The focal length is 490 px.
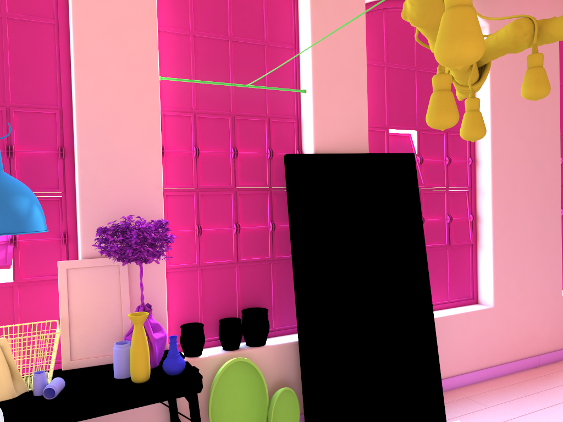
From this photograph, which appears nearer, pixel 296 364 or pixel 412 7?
pixel 412 7

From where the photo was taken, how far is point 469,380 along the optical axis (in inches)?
186

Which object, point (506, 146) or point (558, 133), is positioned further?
point (558, 133)

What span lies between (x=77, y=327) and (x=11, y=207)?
1113mm

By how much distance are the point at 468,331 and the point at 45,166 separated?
398 centimetres

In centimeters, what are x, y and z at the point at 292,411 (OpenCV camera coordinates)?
(8, 147, 367)

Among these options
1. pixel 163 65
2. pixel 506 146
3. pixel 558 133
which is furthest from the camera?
pixel 558 133

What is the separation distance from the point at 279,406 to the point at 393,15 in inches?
142

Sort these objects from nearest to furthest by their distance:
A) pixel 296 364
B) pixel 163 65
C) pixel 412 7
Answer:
pixel 412 7, pixel 163 65, pixel 296 364

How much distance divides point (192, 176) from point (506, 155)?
10.6 feet

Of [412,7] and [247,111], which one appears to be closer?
[412,7]

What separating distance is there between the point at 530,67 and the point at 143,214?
2.47 m

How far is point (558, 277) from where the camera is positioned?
535 centimetres

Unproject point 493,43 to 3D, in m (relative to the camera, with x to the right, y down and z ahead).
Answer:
(0.87, -0.71, 1.99)

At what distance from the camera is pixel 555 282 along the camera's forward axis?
5325 mm

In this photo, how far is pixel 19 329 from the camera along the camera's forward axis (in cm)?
320

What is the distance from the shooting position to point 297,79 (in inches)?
161

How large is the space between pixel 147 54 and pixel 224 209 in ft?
4.12

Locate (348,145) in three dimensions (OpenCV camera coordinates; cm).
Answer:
(57, -60, 409)

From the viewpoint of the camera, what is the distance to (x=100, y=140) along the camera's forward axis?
321cm

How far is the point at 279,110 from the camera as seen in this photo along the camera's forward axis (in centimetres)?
404

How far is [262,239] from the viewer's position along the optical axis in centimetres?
398

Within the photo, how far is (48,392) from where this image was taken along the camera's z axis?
8.65 feet
